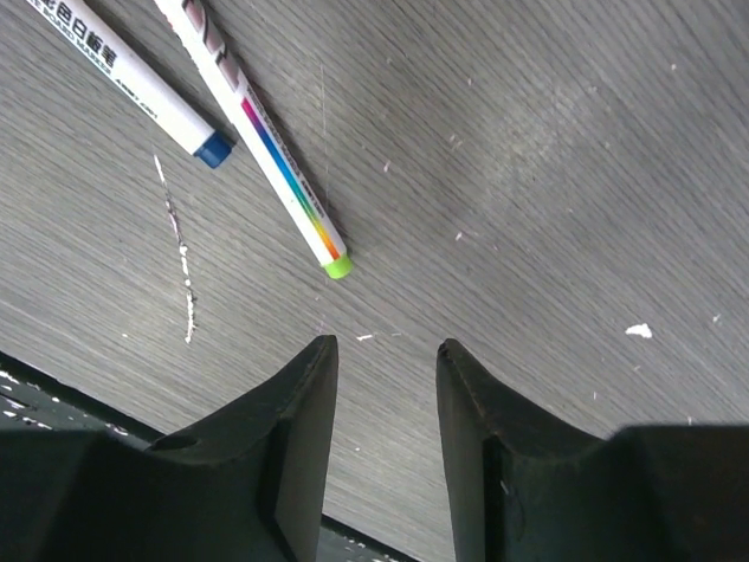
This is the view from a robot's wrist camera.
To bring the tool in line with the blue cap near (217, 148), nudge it left.
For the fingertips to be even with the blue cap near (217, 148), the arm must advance 2 inches.
